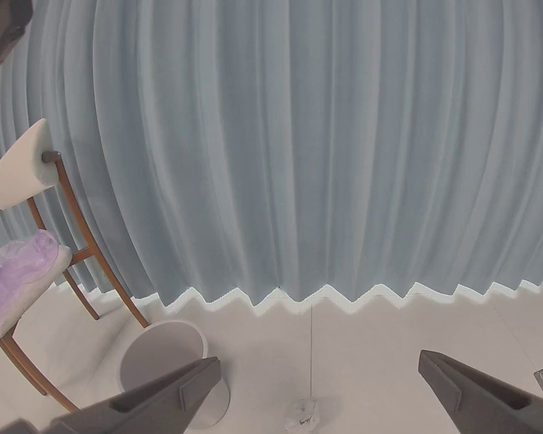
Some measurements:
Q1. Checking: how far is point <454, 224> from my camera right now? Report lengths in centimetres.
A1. 53.0

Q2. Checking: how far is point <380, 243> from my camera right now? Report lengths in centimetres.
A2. 64.0

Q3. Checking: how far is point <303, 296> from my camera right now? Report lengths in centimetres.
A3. 76.0

